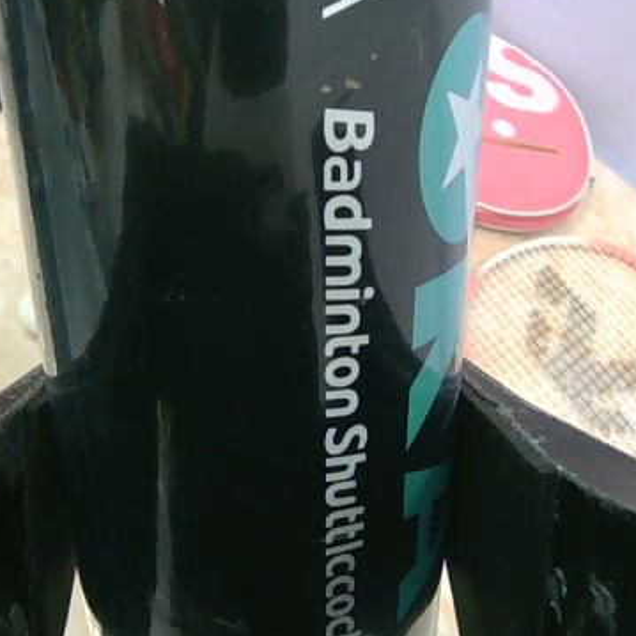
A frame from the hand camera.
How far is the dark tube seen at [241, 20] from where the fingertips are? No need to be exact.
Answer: 91 mm
